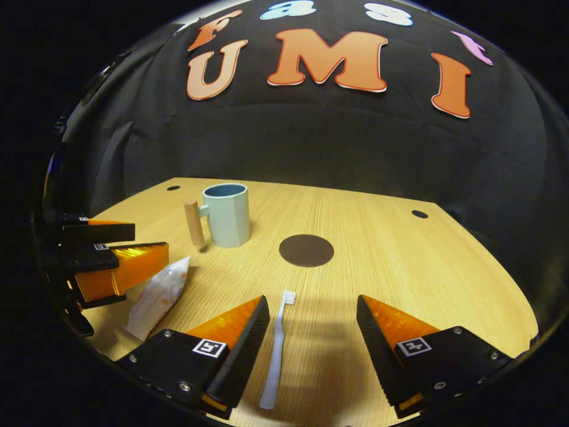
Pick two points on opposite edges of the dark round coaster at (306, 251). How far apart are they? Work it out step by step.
Physical size ≈ 9.0 cm
Edge pixels: (279, 250), (333, 250)
Apparent size = 333 − 279 = 54 px
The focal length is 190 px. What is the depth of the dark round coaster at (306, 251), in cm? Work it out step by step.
Depth = focal length × physical size ÷ apparent size = 190 × 9.0 ÷ 54 = 31.7 cm
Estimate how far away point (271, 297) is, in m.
0.215
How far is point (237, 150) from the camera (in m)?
0.602
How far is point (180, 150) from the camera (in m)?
0.629
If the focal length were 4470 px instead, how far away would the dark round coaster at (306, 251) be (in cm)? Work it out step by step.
Depth = focal length × physical size ÷ apparent size = 4470 × 9.0 ÷ 54 = 745.0 cm
